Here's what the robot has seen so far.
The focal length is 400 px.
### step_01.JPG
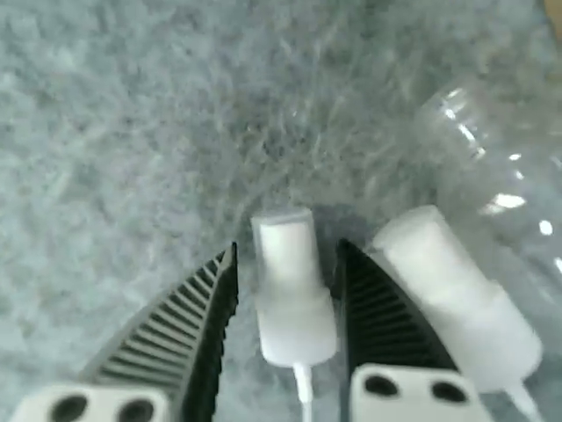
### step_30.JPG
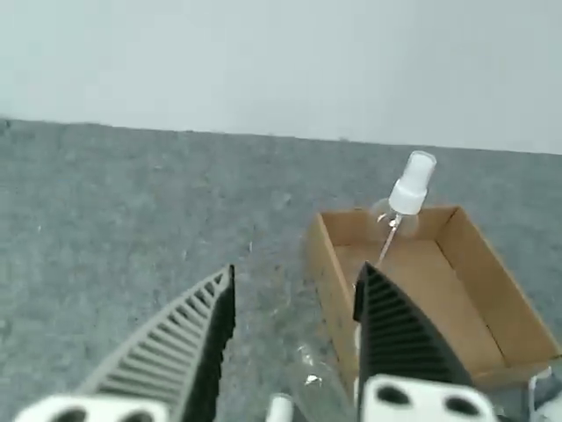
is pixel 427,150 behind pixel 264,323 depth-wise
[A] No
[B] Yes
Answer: [B] Yes
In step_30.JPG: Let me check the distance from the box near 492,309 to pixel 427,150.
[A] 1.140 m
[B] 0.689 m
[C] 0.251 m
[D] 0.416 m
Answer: [C] 0.251 m
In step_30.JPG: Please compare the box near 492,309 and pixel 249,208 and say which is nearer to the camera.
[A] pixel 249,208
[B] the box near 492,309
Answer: [B] the box near 492,309
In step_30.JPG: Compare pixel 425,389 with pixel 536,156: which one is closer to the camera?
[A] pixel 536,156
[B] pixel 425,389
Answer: [B] pixel 425,389
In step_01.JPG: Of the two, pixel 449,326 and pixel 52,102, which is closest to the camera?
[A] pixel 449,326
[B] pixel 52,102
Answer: [A] pixel 449,326
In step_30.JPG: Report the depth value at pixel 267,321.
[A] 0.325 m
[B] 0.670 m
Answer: [A] 0.325 m
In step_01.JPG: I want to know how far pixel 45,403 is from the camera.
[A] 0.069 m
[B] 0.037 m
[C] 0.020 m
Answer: [A] 0.069 m
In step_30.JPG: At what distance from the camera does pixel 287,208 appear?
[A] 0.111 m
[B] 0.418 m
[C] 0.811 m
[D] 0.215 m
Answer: [B] 0.418 m
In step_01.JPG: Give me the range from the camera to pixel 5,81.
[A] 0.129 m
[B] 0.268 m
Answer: [A] 0.129 m
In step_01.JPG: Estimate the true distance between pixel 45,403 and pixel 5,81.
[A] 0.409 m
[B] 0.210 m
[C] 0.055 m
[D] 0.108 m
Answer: [D] 0.108 m
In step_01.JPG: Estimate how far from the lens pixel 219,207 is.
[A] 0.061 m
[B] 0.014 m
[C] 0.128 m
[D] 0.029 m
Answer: [C] 0.128 m
